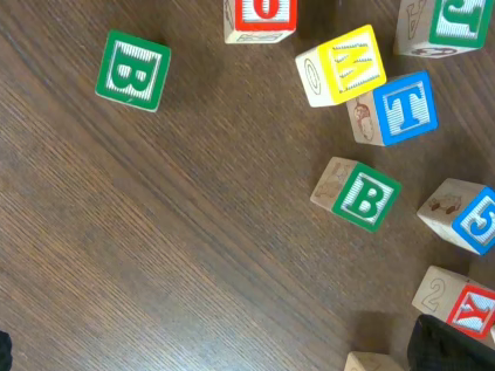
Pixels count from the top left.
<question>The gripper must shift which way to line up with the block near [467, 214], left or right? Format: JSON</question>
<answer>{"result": "right"}</answer>
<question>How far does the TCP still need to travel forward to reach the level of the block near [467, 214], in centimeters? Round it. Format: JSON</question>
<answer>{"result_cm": 12}</answer>
